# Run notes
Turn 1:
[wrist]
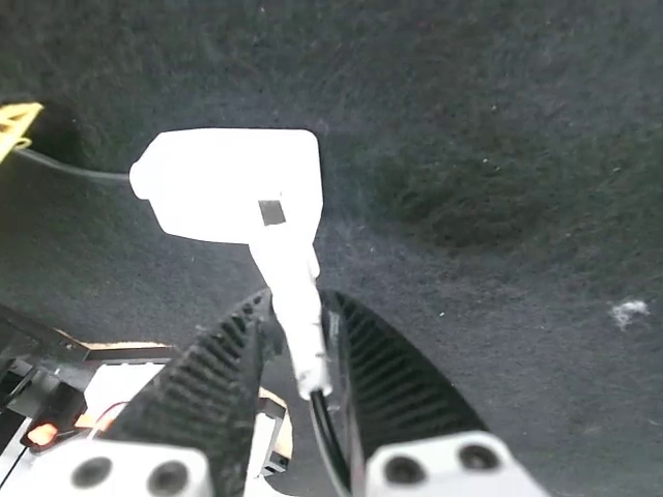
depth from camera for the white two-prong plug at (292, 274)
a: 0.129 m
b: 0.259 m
a: 0.129 m
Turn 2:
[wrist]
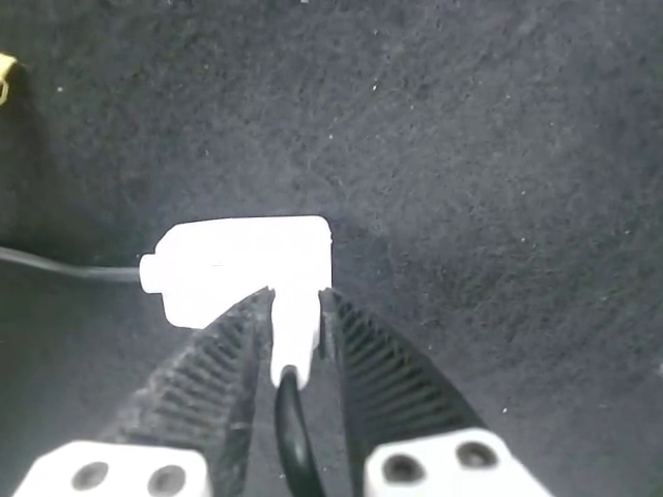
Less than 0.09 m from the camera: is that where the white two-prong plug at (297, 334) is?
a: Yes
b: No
b: No
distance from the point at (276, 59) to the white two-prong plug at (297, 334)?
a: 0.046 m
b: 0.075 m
b: 0.075 m
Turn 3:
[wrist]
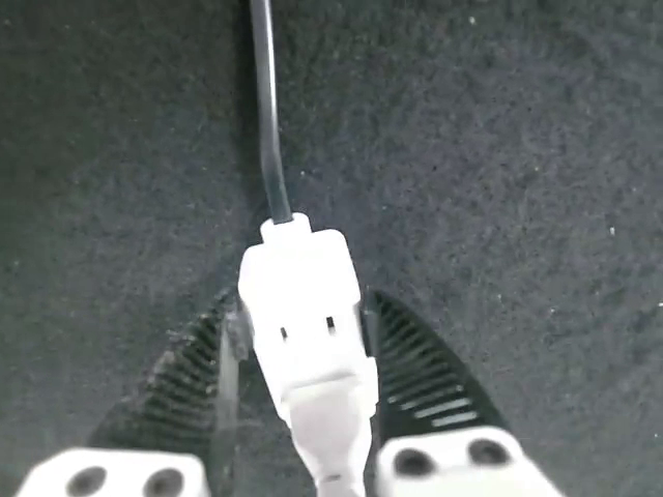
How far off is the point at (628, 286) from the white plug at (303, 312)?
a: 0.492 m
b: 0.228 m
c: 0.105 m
c: 0.105 m
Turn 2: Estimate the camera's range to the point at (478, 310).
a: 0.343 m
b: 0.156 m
b: 0.156 m
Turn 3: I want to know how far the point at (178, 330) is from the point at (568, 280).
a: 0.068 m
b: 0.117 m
b: 0.117 m
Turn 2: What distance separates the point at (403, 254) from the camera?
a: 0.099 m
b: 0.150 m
b: 0.150 m
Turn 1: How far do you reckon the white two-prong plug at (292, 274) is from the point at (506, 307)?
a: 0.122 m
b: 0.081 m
b: 0.081 m
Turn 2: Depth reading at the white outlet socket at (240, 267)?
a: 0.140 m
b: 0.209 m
a: 0.140 m
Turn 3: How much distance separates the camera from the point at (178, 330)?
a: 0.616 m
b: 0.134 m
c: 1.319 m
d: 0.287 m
b: 0.134 m
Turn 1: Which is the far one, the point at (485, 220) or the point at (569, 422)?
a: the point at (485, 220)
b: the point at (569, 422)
b: the point at (569, 422)
